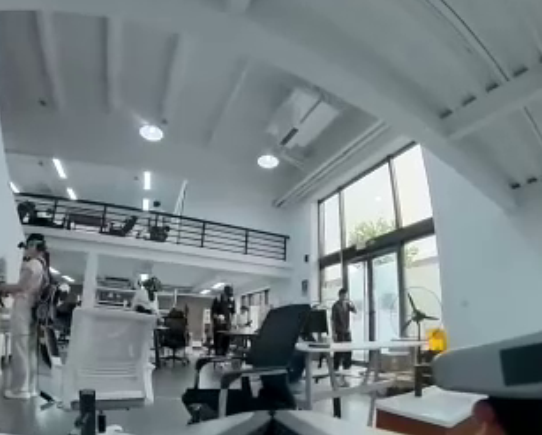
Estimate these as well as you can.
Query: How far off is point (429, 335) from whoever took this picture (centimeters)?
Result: 317.7 centimeters.
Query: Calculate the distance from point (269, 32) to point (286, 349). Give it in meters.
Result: 1.622 meters.
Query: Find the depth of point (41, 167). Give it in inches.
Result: 219.4 inches.
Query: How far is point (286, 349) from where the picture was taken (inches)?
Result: 46.1 inches.
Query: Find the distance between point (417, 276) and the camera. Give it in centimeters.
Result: 400.8 centimeters.
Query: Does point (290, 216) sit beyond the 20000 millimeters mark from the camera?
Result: No.
